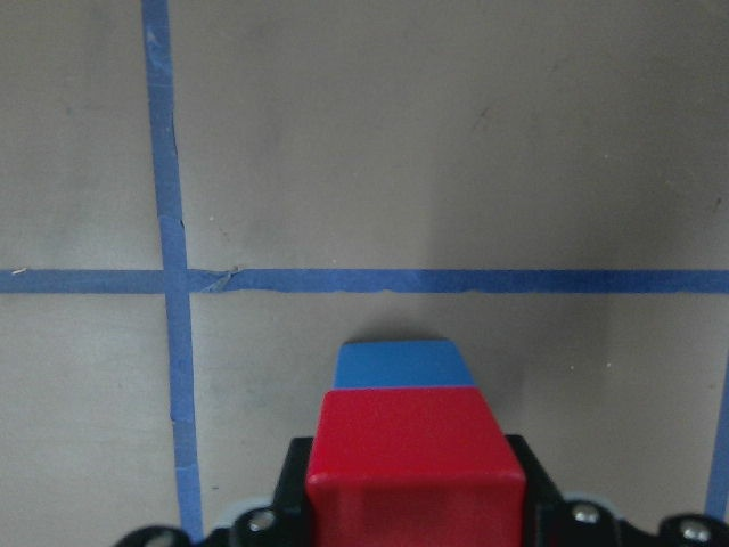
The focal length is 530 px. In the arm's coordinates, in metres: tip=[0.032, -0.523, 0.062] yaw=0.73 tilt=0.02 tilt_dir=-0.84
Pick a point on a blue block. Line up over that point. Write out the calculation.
Blue block: at (422, 364)
Where the gripper would land: (394, 388)
Error right in the picture ≈ 0.009 m
Error up in the picture ≈ 0.019 m
Picture right, in the arm's axes = (cos(yaw), sin(yaw)) = (cos(0.73), sin(0.73)) = (0.745, 0.667)
Picture up, in the arm's axes = (-sin(yaw), cos(yaw)) = (-0.667, 0.745)
Move = error right × picture right + error up × picture up = 0.009 × (0.745, 0.667) + 0.019 × (-0.667, 0.745) = (-0.006, 0.020) m
New position = tip + move = (0.032, -0.523) + (-0.006, 0.020) = (0.026, -0.503) m
Length of the move = √((-0.006)² + 0.020²) = 0.021 m
Lined up before moving (within 0.02 m)? 0.021 ≥ 0.02, so no
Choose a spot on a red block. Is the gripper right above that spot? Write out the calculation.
Red block: at (414, 467)
Where the gripper would land: (394, 388)
Error right in the picture ≈ -0.001 m
Error up in the picture ≈ 0.018 m, ignoring height (the point only appears below the landing spot because of the viewpoint)
Picture right, in the arm's axes = (cos(yaw), sin(yaw)) = (cos(0.73), sin(0.73)) = (0.745, 0.667)
Picture up, in the arm's axes = (-sin(yaw), cos(yaw)) = (-0.667, 0.745)
Move = error right × picture right + error up × picture up = -0.001 × (0.745, 0.667) + 0.018 × (-0.667, 0.745) = (-0.013, 0.013) m
New position = tip + move = (0.032, -0.523) + (-0.013, 0.013) = (0.019, -0.510) m
Length of the move = √((-0.013)² + 0.013²) = 0.018 m
Lined up (within 0.02 m)? 0.018 < 0.02, so yes
